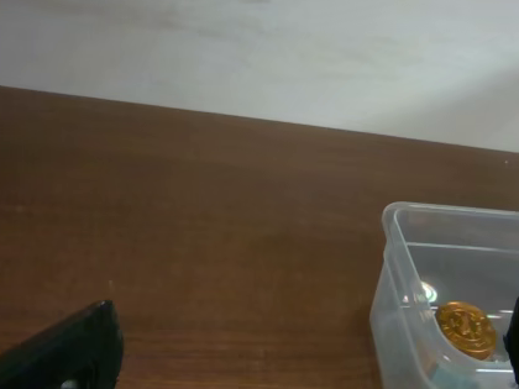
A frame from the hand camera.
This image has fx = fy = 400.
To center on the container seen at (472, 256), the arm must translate right.
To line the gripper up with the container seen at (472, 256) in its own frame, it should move 12 cm to the right and 11 cm down.
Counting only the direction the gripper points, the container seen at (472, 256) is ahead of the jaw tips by 17 cm.
